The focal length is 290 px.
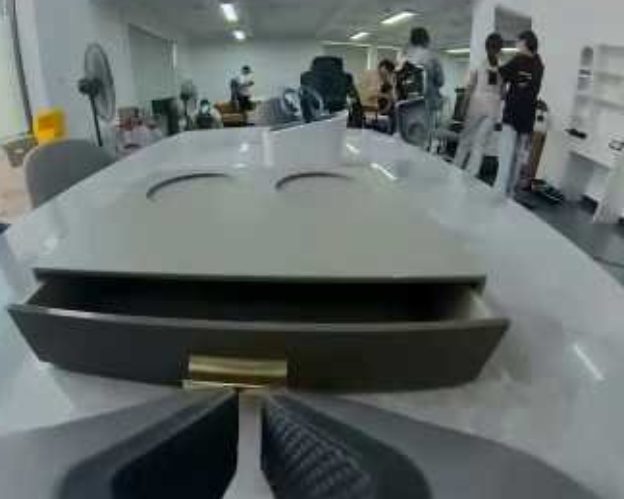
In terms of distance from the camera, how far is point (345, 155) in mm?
538

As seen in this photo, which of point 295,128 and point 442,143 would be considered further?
point 442,143

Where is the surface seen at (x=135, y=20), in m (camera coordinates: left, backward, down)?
(2.786, -3.487, -3.942)

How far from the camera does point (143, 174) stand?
41.1 centimetres

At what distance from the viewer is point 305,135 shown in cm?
38.9

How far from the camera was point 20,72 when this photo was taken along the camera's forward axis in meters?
1.66

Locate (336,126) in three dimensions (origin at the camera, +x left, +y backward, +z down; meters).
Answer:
(-0.037, -0.384, -0.169)

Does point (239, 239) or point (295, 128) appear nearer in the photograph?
point (239, 239)

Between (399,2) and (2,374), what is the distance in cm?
549.1

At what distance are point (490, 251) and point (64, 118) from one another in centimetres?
364.8

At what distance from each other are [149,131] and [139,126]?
6.06 inches

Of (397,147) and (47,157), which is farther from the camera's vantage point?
(397,147)

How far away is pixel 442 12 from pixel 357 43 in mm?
2215

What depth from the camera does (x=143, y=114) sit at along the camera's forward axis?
4190 mm

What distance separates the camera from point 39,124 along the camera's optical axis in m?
1.84

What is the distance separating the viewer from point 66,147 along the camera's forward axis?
0.48 metres

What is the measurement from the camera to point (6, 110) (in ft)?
5.43

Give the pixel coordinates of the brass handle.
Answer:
(237, 372)
